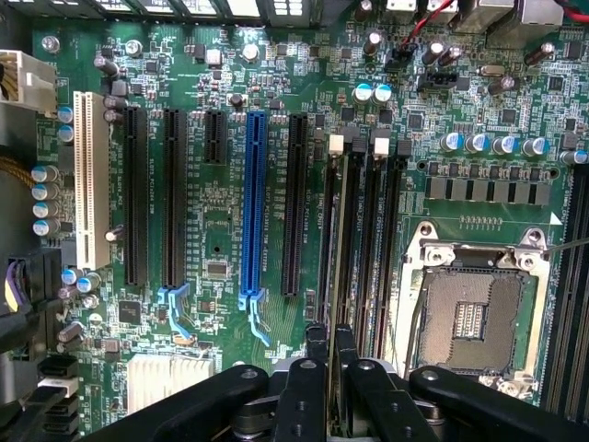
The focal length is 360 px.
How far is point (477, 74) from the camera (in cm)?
17.5
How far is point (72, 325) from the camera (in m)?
0.194
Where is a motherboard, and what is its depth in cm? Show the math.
Pixel: (260, 183)
Opposite edges: (35, 226), (567, 214)
Size in pixels = √((567 − 35)² + (226 − 214)²) = 532 px
Actual size ≈ 26.9 cm
Depth = focal length × actual size / size in pixels = 360 × 26.9 / 532 = 18.2 cm
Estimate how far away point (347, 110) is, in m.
0.179
